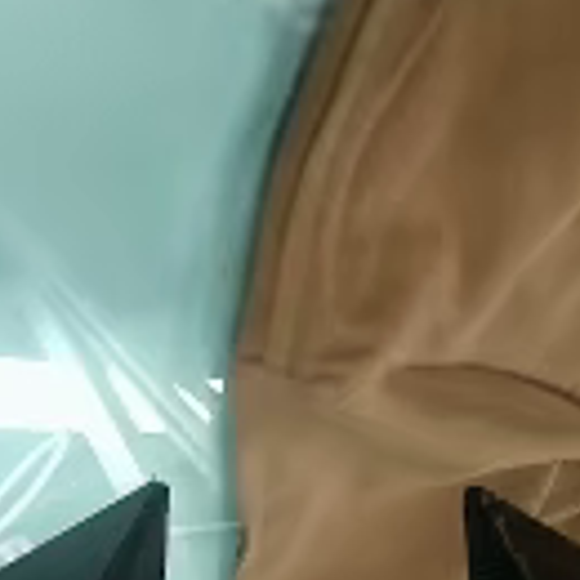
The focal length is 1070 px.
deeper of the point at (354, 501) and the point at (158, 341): point at (354, 501)
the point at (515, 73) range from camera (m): 0.229
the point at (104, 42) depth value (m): 0.161
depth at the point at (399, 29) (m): 0.198
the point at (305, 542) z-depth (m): 0.275
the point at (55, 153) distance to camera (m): 0.166
